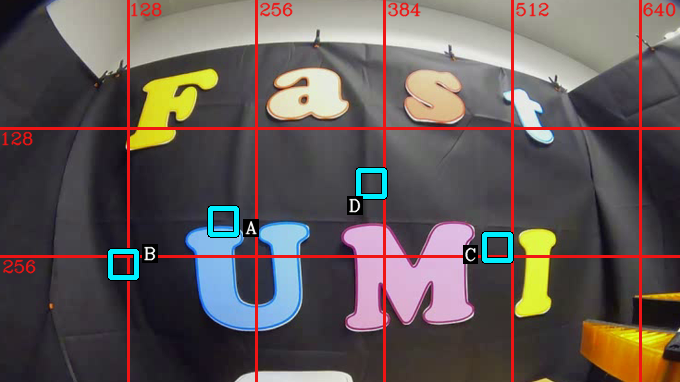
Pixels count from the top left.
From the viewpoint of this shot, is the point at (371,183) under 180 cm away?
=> yes
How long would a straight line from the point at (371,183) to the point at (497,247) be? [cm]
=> 40.9
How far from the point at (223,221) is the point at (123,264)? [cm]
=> 39.5
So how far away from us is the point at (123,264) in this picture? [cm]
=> 71.8
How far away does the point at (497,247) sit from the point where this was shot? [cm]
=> 73.5
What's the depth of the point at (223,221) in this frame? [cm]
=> 74.4
